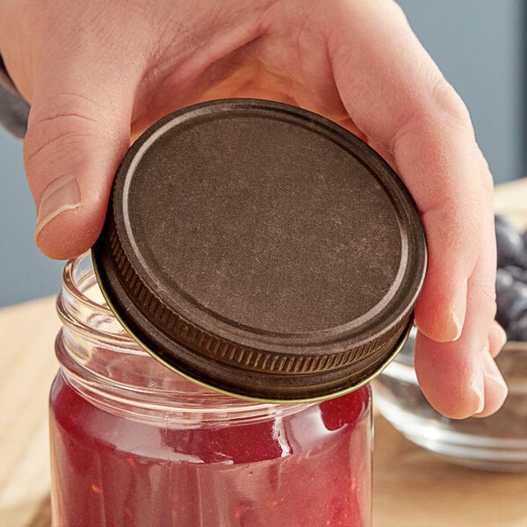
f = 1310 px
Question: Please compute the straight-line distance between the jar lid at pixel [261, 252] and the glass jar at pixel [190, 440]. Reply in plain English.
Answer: Estimated: 5.0cm.

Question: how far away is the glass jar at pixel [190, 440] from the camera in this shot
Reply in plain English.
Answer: Depth: 30.2cm.

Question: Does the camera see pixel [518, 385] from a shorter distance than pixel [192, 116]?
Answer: no

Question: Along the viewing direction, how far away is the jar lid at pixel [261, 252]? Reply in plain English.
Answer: 28.4cm, roughly.

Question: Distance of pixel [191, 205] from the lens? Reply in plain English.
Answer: It's roughly 28.8cm from the lens.

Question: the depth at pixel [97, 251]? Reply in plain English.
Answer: About 29.4cm.

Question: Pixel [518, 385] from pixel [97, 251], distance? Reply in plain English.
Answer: Straight line: 14.7cm.

